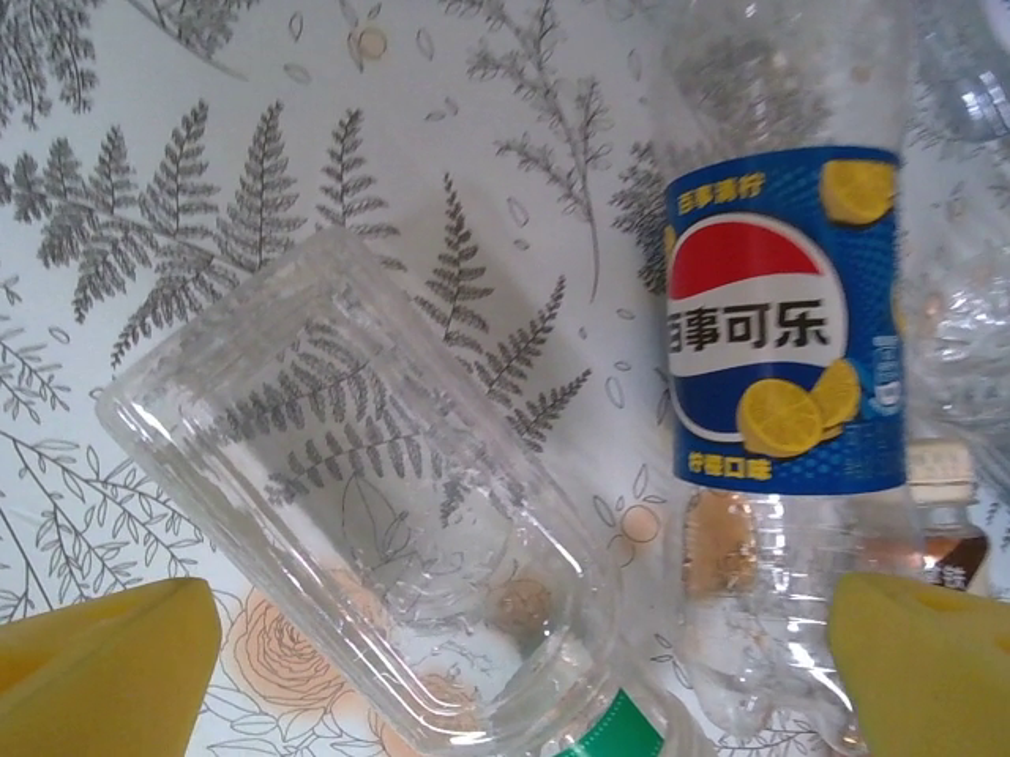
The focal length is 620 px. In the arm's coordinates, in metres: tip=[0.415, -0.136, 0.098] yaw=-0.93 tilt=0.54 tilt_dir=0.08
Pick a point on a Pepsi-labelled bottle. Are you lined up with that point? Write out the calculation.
Pepsi-labelled bottle: at (780, 95)
Where the gripper would land: (432, 504)
Offset right in the image ≈ 0.114 m
Offset up in the image ≈ 0.125 m
Image right, in the arm's axes = (cos(yaw), sin(yaw)) = (cos(-0.93), sin(-0.93)) = (0.598, -0.802)
Image up, in the arm's axes = (-sin(yaw), cos(yaw)) = (0.802, 0.598)
Move = offset right × image right + offset up × image up = 0.114 × (0.598, -0.802) + 0.125 × (0.802, 0.598) = (0.168, -0.017) m
Goal = tip + move = (0.415, -0.136) + (0.168, -0.017) = (0.583, -0.153) m
Length of the move = √(0.168² + (-0.017)²) = 0.169 m
Lined up (within 0.02 m)? 0.169 ≥ 0.02, so no
